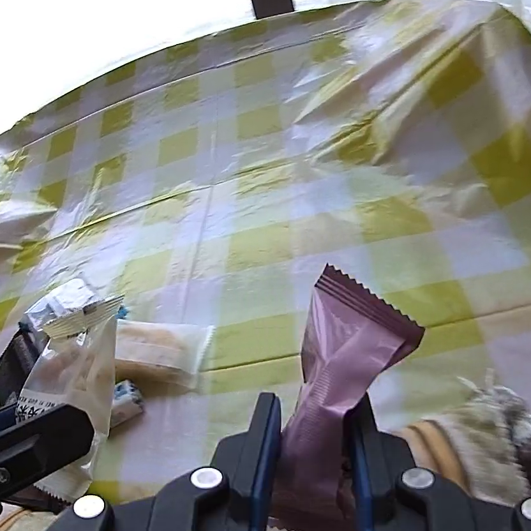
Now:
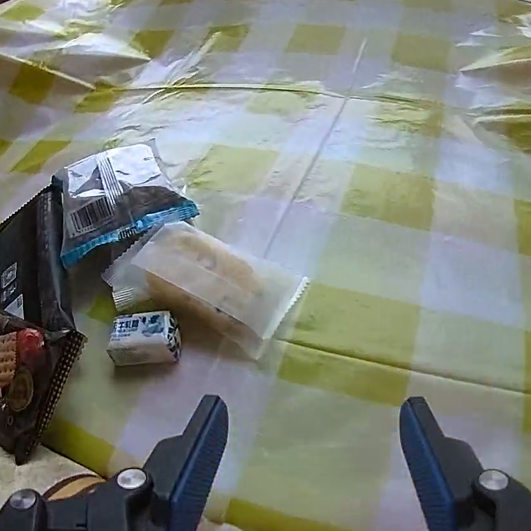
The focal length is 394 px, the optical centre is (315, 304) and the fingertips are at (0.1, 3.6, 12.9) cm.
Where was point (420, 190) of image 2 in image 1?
[282, 232]
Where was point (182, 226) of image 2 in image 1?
[119, 322]
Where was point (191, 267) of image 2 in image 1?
[132, 345]
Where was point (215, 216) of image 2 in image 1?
[141, 311]
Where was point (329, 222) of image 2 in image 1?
[220, 283]
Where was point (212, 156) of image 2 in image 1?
[128, 270]
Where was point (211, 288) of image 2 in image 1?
[149, 353]
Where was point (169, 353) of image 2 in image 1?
[136, 406]
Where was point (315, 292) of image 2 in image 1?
[221, 332]
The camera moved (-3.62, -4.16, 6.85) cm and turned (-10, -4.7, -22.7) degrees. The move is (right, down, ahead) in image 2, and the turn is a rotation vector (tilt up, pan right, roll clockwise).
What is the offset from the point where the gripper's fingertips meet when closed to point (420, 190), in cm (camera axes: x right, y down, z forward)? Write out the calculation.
Match in image 1: (282, 232)
Lens distortion: too large to triangulate
Estimated depth: about 24.5 cm
Right of the camera: about 7.0 cm
Down from the camera: about -7.5 cm
From the fingertips = (right, down, depth) - fingertips = (7.0, -7.5, 24.5) - (0.1, 3.6, 12.9) = (6.9, -11.1, 11.6) cm
Between the fingers? no
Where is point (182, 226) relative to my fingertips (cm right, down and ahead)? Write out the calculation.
Match in image 1: (119, 322)
Lens distortion: too large to triangulate
Estimated depth: about 18.5 cm
Right of the camera: about -6.5 cm
Down from the camera: about -3.8 cm
From the fingertips = (right, down, depth) - fingertips = (-6.5, -3.8, 18.5) - (0.1, 3.6, 12.9) = (-6.6, -7.4, 5.6) cm
Between the fingers? no
